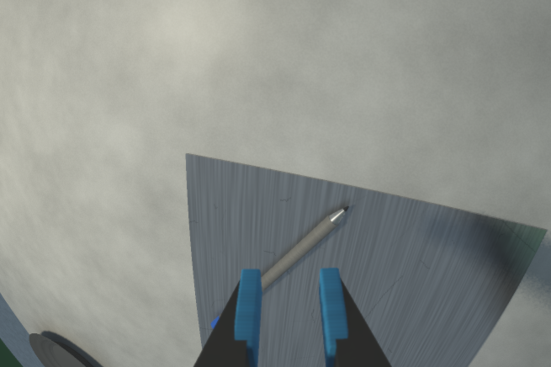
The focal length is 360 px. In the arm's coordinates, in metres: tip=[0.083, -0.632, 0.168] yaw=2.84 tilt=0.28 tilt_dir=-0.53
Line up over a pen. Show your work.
Pen: pixel (299, 250)
Spot straight below the gripper: (329, 183)
Error right in the picture ~ -0.014 m
Error up in the picture ~ -0.039 m
Picture right, in the arm's axes = (cos(yaw), sin(yaw)) = (cos(2.84), sin(2.84)) = (-0.955, 0.297)
Picture up, in the arm's axes = (-sin(yaw), cos(yaw)) = (-0.297, -0.955)
Move = error right * picture right + error up * picture up = -0.014 * (-0.955, 0.297) + (-0.039) * (-0.297, -0.955) = (0.025, 0.033) m
Target = tip + move = (0.083, -0.632) + (0.025, 0.033) = (0.108, -0.599) m
Distance to move = sqrt(0.025**2 + 0.033**2) = 0.041 m
Already lined up (within 0.02 m)? 0.041 >= 0.02, so no
